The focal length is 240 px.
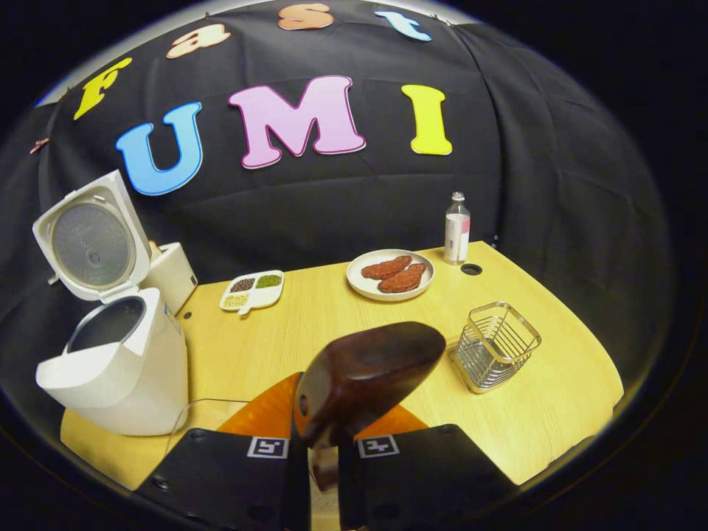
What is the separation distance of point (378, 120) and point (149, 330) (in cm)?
78.8

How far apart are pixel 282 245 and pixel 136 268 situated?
1.486 feet

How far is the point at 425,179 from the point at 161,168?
83.9cm

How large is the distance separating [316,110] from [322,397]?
0.721 meters

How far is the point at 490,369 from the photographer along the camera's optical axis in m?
0.230

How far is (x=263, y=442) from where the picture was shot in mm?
58

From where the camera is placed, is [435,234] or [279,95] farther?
[435,234]

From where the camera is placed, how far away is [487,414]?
21.6cm

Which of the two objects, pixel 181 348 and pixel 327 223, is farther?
pixel 327 223

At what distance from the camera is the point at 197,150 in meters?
0.490

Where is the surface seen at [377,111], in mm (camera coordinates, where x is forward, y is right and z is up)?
(574, 94, 525)

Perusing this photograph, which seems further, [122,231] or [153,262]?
[153,262]

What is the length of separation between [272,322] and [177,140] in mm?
644

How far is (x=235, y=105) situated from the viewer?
17.94 inches

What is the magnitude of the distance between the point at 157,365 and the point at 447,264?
647 millimetres

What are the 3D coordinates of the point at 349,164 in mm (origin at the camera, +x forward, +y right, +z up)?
(642, -3, 335)

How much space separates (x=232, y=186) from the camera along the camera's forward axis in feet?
1.908

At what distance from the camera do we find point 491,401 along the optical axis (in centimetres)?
23.3

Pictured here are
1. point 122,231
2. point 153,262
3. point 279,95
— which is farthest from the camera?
point 279,95

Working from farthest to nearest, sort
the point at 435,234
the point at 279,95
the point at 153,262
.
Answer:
the point at 435,234 → the point at 279,95 → the point at 153,262

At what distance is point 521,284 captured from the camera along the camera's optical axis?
465 millimetres

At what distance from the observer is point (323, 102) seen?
0.522 m

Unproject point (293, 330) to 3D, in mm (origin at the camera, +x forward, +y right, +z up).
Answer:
(420, -110, -140)
